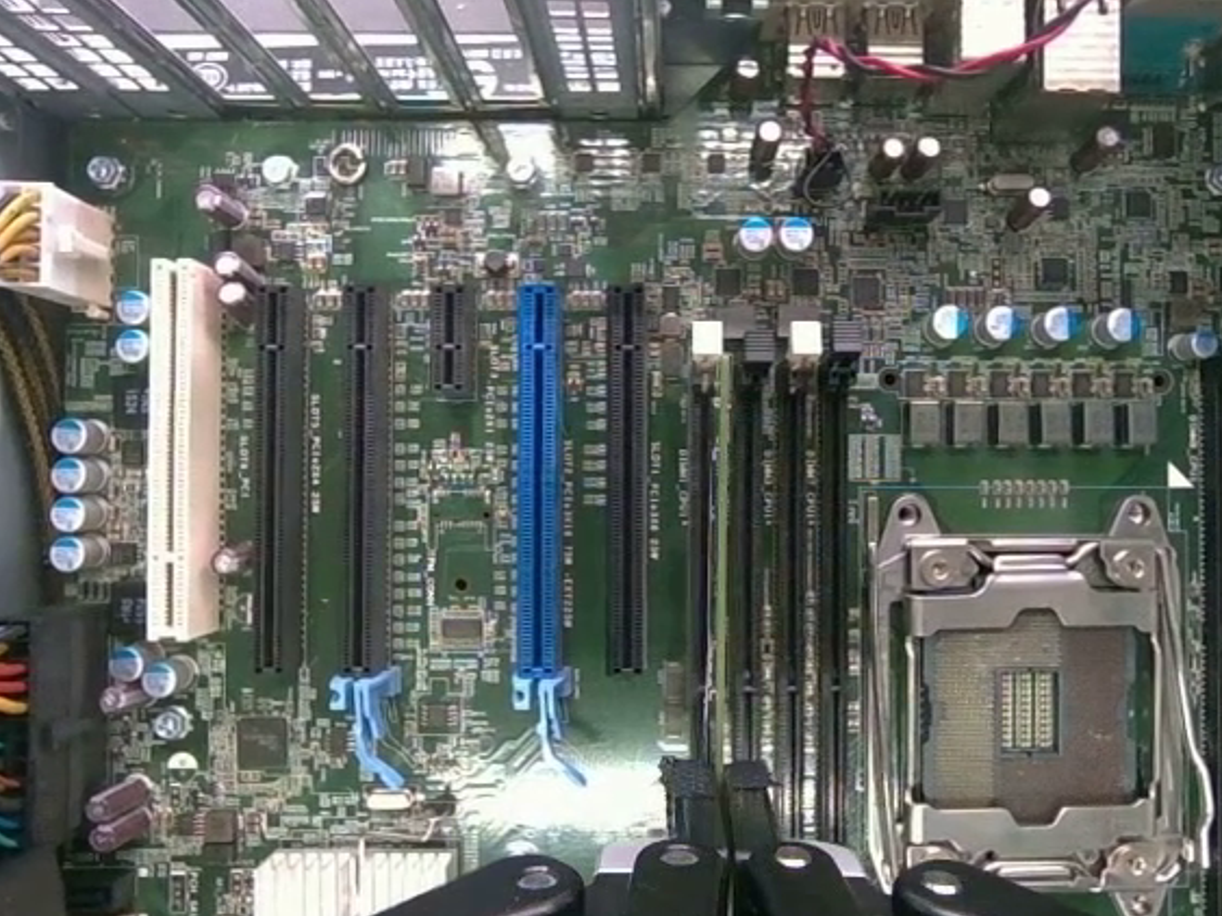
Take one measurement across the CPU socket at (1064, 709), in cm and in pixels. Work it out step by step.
Actual span: about 7.7 cm
Edge pixels: (867, 709), (1192, 709)
Apparent span = 1192 - 867 = 325 px
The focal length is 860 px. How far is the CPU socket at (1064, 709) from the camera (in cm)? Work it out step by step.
Distance = focal length * actual span / apparent span = 860 * 7.7 / 325 = 20.4 cm
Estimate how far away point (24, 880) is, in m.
0.171
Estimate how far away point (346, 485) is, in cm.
20.6
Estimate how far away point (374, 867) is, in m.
0.197
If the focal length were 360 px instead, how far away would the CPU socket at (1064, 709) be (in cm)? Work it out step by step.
Distance = focal length * actual span / apparent span = 360 * 7.7 / 325 = 8.5 cm
